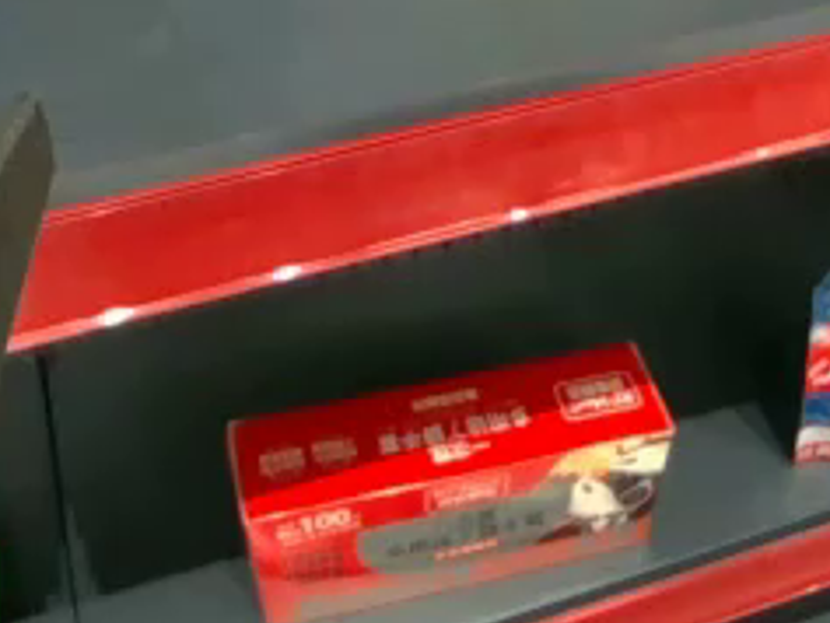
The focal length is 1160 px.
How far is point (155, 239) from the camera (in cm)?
35.8
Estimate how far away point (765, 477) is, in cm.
74.7
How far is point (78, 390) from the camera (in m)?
0.821
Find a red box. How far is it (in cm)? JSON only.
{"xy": [457, 481], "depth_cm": 61.7}
